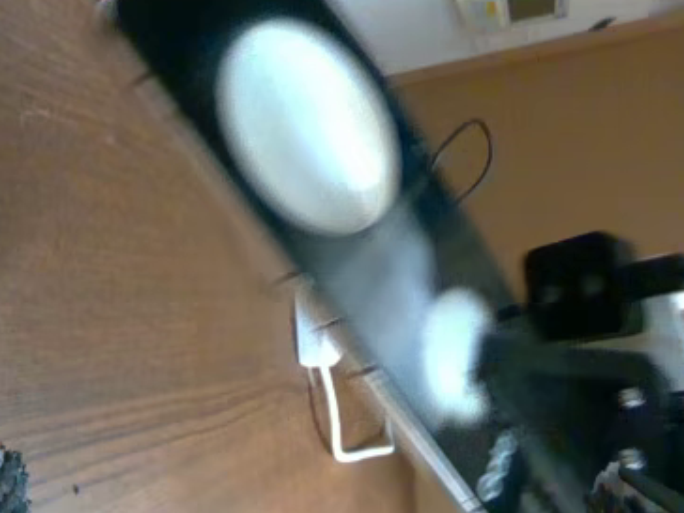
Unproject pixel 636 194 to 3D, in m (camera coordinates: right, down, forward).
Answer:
(0.369, -0.077, 0.783)

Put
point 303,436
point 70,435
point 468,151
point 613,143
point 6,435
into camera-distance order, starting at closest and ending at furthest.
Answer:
point 6,435 → point 70,435 → point 303,436 → point 613,143 → point 468,151

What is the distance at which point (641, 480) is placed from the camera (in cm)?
9.0

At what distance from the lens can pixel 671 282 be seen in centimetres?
24.5

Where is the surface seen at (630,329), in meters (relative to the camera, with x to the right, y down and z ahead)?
(0.114, 0.029, 0.245)

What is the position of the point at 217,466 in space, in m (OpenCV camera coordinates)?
(-0.081, 0.136, 0.385)

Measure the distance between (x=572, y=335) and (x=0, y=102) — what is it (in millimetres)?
260

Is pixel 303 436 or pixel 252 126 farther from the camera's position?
pixel 303 436

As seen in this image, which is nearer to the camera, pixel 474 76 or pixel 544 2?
pixel 544 2

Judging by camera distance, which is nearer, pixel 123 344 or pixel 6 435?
pixel 6 435

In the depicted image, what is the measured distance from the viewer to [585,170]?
806 mm

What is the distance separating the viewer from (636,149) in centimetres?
78.6

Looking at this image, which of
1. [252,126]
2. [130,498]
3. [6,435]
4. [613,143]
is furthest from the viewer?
[613,143]

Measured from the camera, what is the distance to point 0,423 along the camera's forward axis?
0.24 m

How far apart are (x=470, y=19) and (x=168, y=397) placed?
594mm

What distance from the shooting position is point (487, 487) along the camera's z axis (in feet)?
0.62

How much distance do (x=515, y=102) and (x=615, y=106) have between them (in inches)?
4.88

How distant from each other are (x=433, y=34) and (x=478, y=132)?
14.8 cm

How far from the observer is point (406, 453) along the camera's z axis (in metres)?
0.86

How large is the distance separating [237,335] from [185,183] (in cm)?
11.4

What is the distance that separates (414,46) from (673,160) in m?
0.36

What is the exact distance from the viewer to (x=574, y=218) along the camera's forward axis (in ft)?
2.65

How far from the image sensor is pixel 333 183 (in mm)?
152
